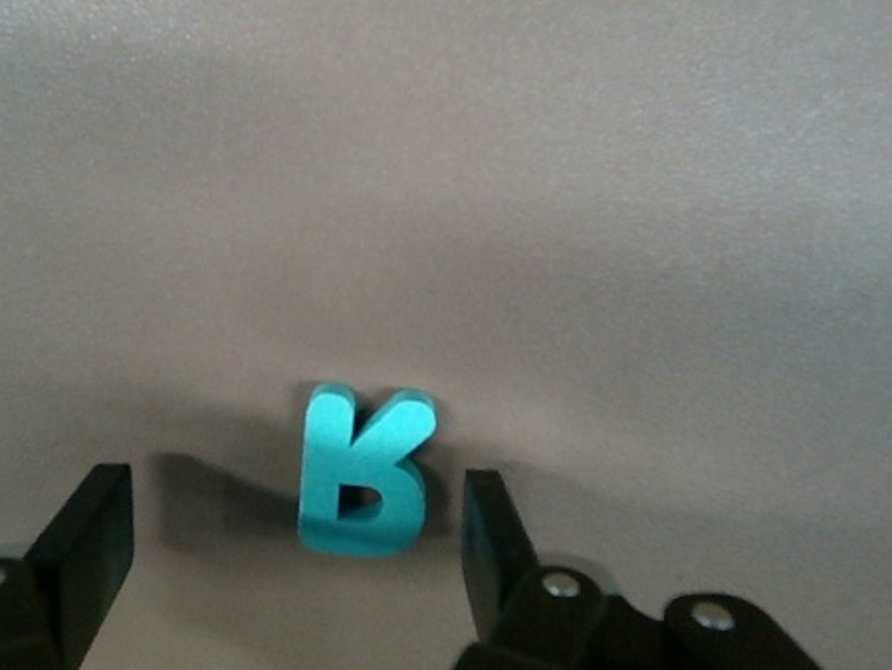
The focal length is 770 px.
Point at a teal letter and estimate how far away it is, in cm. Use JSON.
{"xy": [365, 470], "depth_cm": 15.0}
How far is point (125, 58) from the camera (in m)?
0.150
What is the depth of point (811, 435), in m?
0.155
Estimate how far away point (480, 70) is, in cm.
14.8
